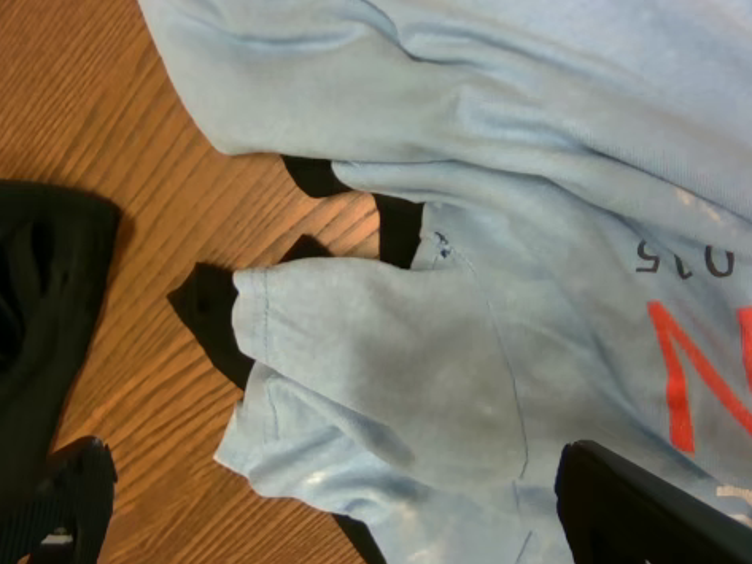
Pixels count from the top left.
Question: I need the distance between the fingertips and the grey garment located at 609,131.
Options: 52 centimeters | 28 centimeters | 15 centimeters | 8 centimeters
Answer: 15 centimeters

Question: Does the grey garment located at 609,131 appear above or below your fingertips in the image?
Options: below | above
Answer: above

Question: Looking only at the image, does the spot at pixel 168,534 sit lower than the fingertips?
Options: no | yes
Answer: yes

